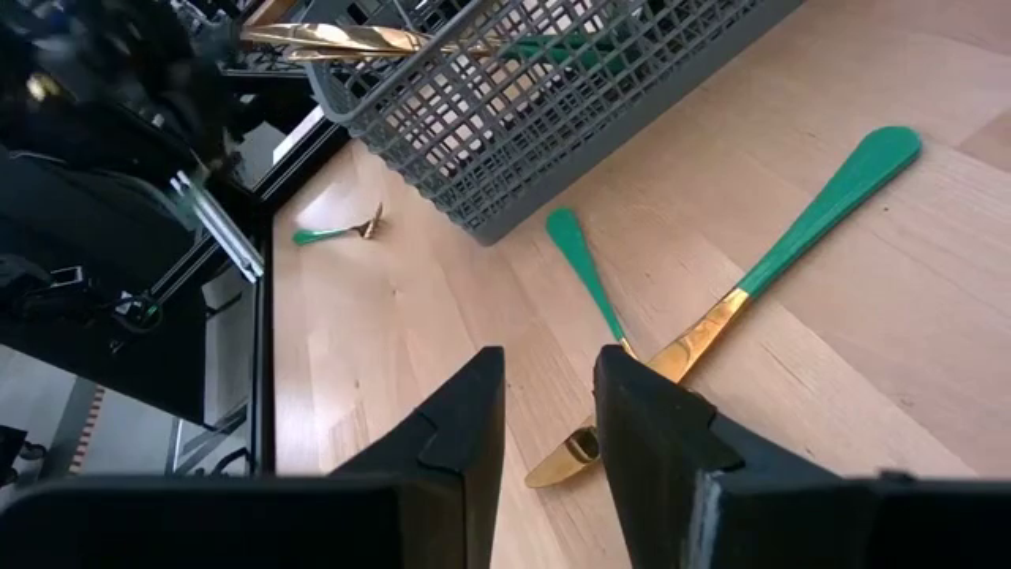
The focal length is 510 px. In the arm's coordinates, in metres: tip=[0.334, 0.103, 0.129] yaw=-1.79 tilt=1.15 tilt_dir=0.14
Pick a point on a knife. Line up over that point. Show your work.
Knife: pixel (886, 152)
Going straight down, the gripper lands at: (747, 503)
Offset right in the picture: about 0.099 m
Offset up in the picture: about 0.132 m
Picture right, in the arm's axes = (cos(yaw), sin(yaw)) = (cos(-1.79), sin(-1.79)) = (-0.217, -0.976)
Picture up, in the arm's axes = (-sin(yaw), cos(yaw)) = (0.976, -0.217)
Move = offset right * picture right + offset up * picture up = 0.099 * (-0.217, -0.976) + 0.132 * (0.976, -0.217) = (0.107, -0.125) m
Goal = tip + move = (0.334, 0.103) + (0.107, -0.125) = (0.441, -0.022) m
Length of the move = sqrt(0.107^2 + (-0.125)^2) = 0.165 m
Lined up before moving (within 0.02 m)? 0.165 >= 0.02, so no
